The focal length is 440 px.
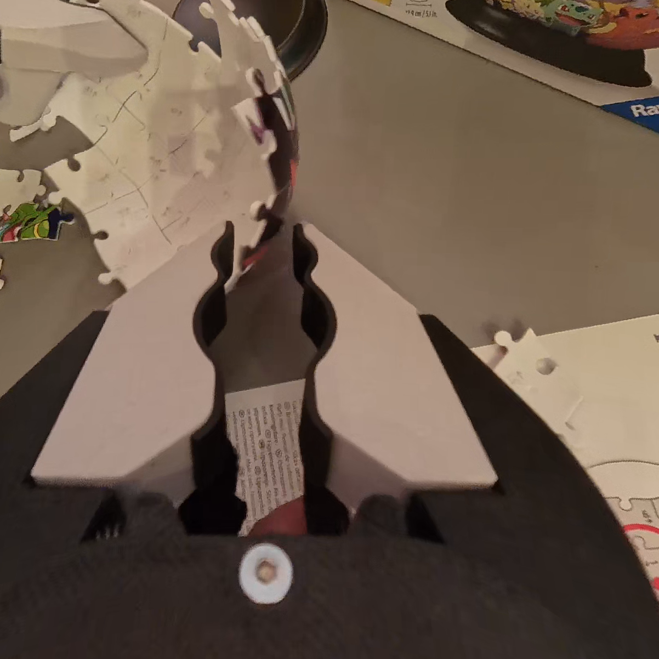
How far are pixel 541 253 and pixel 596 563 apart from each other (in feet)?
0.480

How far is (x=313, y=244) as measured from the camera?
0.117 meters

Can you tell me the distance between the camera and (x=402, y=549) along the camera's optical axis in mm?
58

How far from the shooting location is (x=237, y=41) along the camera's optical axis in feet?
0.440

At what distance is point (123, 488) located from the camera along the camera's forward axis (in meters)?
0.062

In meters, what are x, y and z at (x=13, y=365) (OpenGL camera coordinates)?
(-0.155, -0.017, -0.198)

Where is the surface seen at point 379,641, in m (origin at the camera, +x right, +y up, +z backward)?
(0.004, -0.031, -0.051)

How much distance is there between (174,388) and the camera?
0.247 ft

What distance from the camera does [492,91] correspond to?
7.89 inches

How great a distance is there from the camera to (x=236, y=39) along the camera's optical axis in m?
0.135

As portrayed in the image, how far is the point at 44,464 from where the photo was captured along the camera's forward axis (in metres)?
0.062

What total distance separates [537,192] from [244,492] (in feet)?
0.561

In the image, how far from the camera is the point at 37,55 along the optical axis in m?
0.131

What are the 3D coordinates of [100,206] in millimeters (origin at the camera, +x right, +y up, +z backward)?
(-111, 59, -191)
